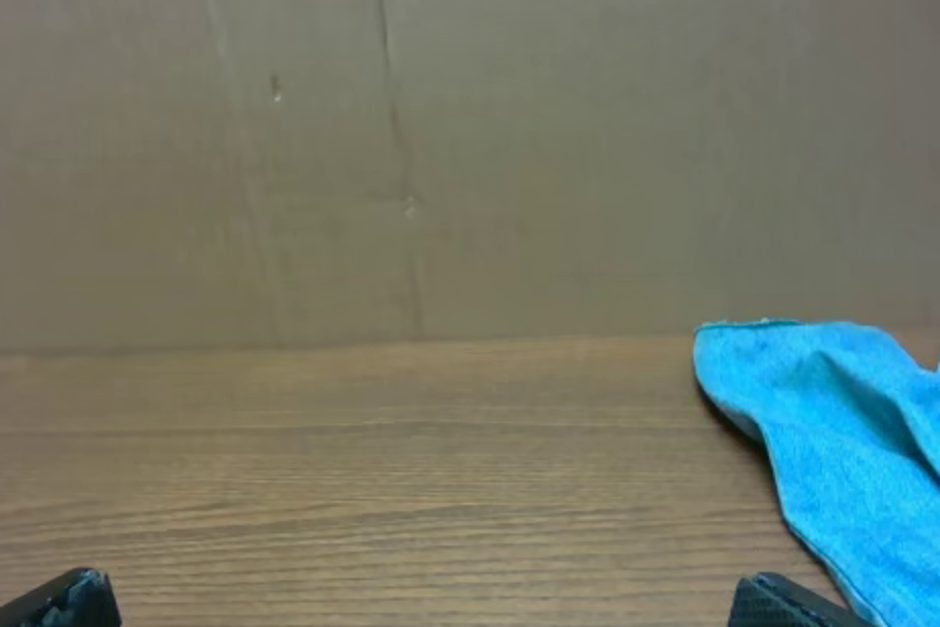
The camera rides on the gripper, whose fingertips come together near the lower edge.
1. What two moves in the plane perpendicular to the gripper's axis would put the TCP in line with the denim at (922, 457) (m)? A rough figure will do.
The alignment correction needed for the denim at (922, 457) in gripper coordinates is 0.28 m right and 0.13 m down.
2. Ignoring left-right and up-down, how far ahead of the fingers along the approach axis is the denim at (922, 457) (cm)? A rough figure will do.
In the gripper's forward direction, the gap from the tips to the denim at (922, 457) measures 24 cm.
